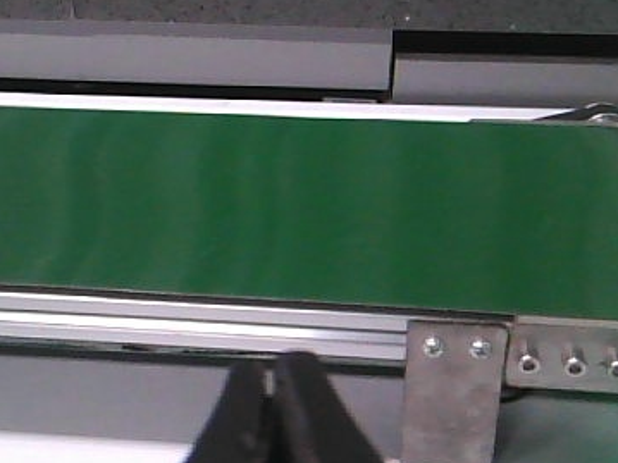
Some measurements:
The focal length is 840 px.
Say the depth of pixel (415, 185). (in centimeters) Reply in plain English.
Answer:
The distance between the lens and pixel (415, 185) is 36.5 cm.
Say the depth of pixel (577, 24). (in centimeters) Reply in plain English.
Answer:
The distance between the lens and pixel (577, 24) is 55.3 cm.
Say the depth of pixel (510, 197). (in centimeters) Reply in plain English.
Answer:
The distance between the lens and pixel (510, 197) is 35.6 cm.
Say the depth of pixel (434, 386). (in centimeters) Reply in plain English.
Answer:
The distance between the lens and pixel (434, 386) is 30.2 cm.
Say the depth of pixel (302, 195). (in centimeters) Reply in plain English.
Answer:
The distance between the lens and pixel (302, 195) is 35.7 cm.
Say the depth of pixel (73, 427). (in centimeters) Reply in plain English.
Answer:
The distance between the lens and pixel (73, 427) is 34.1 cm.
